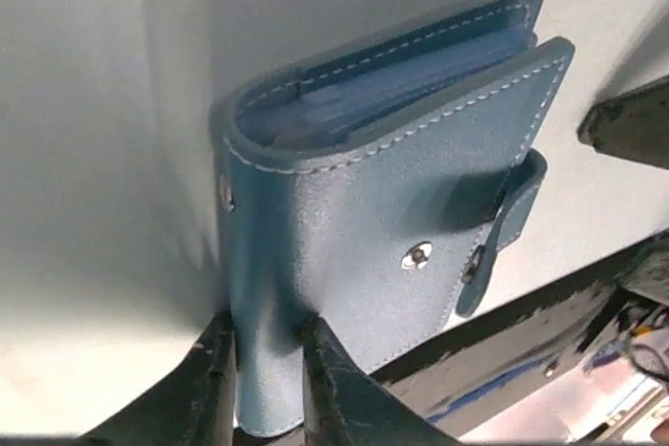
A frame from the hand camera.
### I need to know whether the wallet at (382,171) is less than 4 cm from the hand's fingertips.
nope

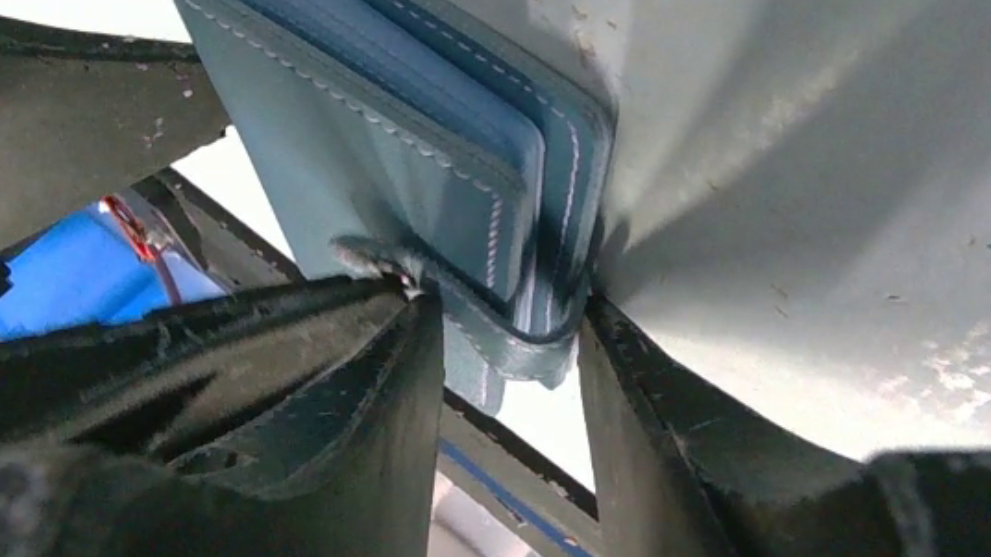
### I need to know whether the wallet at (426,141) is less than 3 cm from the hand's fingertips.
nope

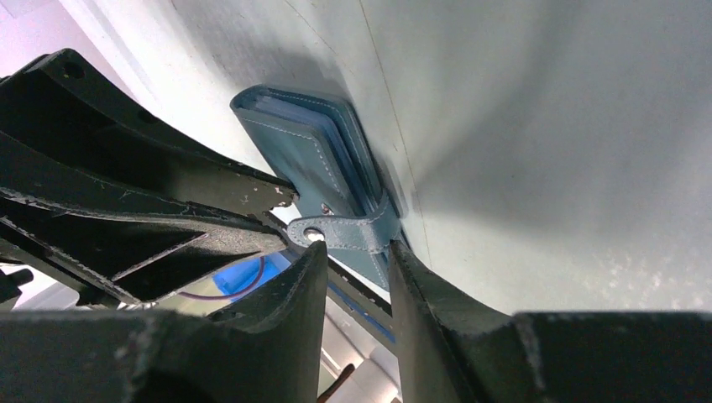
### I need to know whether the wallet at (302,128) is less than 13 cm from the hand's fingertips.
yep

